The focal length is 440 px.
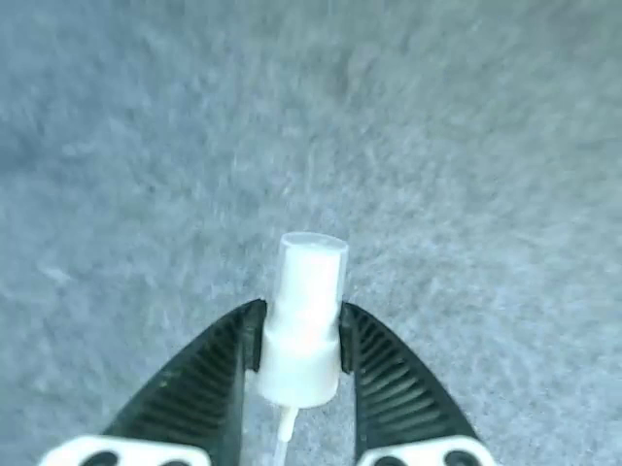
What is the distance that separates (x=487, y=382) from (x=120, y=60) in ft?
0.733

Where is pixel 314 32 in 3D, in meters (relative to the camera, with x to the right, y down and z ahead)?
(-0.003, -0.090, 0.196)

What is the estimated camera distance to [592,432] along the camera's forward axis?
0.724 feet

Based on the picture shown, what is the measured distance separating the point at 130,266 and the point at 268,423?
95mm

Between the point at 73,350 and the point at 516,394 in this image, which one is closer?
the point at 73,350

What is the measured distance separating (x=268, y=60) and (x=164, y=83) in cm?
4.6

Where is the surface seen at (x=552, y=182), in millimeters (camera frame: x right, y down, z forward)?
(111, -25, 212)

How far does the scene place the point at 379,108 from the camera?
201 mm

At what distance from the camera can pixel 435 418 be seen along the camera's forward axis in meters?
0.085

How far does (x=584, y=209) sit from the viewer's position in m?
0.214

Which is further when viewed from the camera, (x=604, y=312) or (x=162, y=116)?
(x=604, y=312)

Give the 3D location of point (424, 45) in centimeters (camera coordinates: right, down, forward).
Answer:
(4.7, -8.6, 20.1)

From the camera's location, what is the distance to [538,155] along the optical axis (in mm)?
210

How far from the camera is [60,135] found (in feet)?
0.619

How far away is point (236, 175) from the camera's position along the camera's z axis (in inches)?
7.75

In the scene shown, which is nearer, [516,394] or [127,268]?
[127,268]

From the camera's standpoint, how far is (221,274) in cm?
19.9

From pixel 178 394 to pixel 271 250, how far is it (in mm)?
118

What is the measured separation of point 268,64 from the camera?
0.639ft

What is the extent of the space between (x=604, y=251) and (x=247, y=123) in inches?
7.22

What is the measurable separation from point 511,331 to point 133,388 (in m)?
0.179
